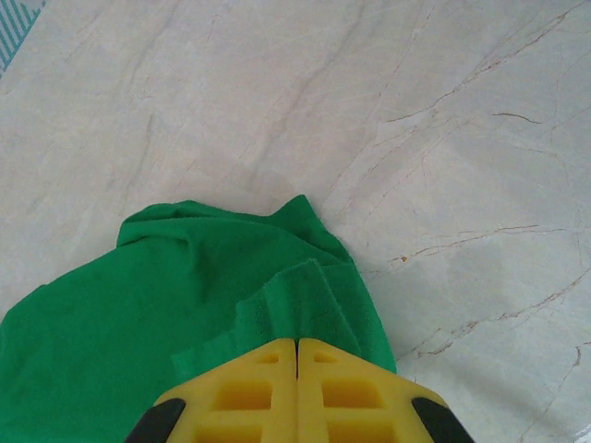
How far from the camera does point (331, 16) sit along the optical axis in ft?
0.827

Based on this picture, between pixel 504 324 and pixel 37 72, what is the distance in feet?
1.668

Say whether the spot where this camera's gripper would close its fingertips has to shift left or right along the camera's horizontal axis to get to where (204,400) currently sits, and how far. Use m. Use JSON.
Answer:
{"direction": "left", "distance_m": 0.017}

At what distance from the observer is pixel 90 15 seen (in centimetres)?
37.6

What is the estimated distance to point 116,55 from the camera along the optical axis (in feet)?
1.147

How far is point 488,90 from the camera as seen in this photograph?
204 millimetres

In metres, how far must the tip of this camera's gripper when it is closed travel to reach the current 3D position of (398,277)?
0.137

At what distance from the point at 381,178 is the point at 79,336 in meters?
0.259

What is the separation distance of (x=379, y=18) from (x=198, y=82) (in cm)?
15.0

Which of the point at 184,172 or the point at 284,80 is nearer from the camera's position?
the point at 284,80

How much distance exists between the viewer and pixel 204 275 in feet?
0.812

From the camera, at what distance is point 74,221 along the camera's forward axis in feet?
1.156

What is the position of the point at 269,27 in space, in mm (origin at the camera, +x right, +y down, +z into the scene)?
(-17, -149, 274)

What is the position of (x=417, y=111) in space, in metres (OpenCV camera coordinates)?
(0.077, -0.068, 0.220)

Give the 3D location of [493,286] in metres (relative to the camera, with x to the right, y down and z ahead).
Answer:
(0.108, 0.034, 0.193)

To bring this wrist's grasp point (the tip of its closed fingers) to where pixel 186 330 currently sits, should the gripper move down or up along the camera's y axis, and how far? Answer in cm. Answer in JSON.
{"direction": "down", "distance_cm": 4.2}

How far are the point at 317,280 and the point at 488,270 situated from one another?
119mm

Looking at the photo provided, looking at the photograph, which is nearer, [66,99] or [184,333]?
[184,333]

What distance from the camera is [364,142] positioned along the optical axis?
0.232m

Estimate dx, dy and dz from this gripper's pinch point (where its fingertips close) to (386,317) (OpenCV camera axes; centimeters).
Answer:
(5.5, 2.2, 12.2)

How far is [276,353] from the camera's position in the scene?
0.082 meters

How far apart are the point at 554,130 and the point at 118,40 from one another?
1.216 ft

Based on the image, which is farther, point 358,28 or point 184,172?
point 184,172

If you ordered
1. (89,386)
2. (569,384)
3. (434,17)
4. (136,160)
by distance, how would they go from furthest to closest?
(136,160), (89,386), (434,17), (569,384)

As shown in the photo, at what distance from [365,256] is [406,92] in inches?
4.11

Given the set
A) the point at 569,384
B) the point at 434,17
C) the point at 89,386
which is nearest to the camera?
the point at 569,384

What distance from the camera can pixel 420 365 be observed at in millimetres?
204
